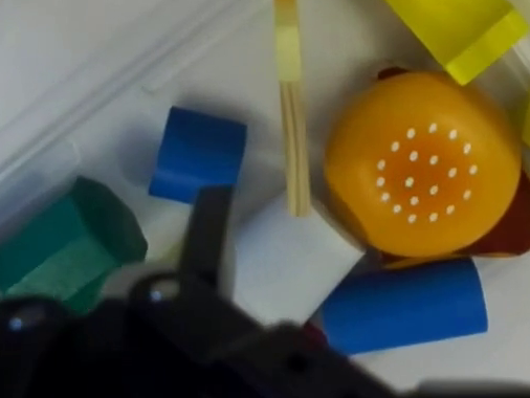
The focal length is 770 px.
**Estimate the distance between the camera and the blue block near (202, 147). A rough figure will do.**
27 centimeters

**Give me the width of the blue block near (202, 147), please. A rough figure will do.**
3 centimeters

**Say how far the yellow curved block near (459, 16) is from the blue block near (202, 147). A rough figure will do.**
10 centimeters

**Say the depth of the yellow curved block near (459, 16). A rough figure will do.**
26 centimeters

